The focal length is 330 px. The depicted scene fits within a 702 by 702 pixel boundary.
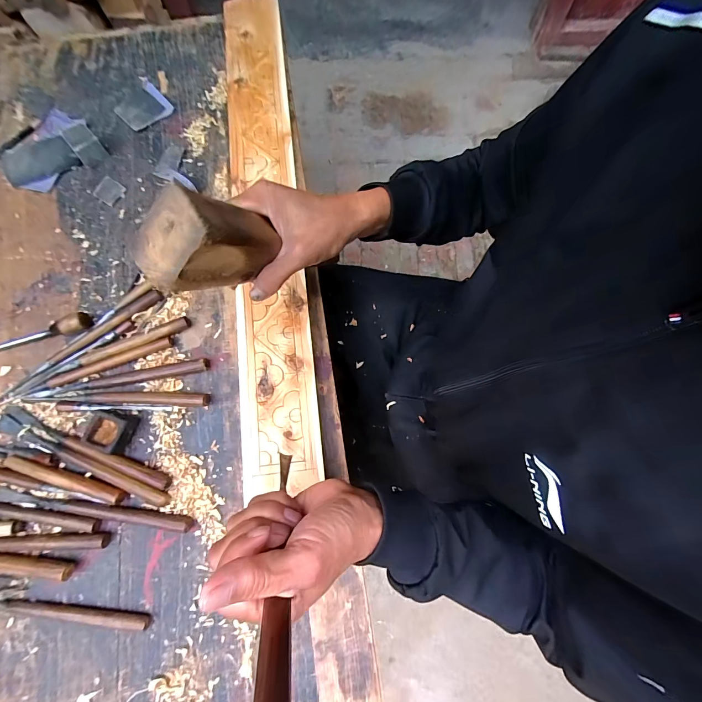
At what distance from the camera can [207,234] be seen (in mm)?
206

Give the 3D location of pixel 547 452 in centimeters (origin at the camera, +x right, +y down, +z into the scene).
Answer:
(14.0, 7.3, 23.5)

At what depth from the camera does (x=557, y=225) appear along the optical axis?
0.258 meters

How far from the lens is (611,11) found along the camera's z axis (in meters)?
1.175

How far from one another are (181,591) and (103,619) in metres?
0.087

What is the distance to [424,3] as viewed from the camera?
1.291m

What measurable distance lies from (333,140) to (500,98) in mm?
615

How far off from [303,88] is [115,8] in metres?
0.584

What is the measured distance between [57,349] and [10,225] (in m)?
0.238

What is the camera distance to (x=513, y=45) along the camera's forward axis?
1.239m

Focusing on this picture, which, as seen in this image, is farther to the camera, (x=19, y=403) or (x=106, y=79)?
(x=106, y=79)

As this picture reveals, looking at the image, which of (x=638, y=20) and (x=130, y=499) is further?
(x=130, y=499)

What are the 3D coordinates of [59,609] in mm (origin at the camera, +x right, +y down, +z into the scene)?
(-340, 301, 384)

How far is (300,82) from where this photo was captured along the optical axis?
1204 millimetres

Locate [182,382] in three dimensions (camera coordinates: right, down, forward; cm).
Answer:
(-23.6, 4.4, 45.9)

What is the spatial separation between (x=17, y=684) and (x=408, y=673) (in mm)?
748

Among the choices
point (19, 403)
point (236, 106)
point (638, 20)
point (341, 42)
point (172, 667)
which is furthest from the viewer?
point (341, 42)

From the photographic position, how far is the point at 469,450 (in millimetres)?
357

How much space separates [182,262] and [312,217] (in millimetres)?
124

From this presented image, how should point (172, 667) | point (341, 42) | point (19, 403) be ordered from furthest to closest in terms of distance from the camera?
1. point (341, 42)
2. point (19, 403)
3. point (172, 667)

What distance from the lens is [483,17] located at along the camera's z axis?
4.235 ft

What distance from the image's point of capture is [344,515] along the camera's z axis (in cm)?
24.3

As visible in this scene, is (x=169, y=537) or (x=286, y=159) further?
(x=286, y=159)
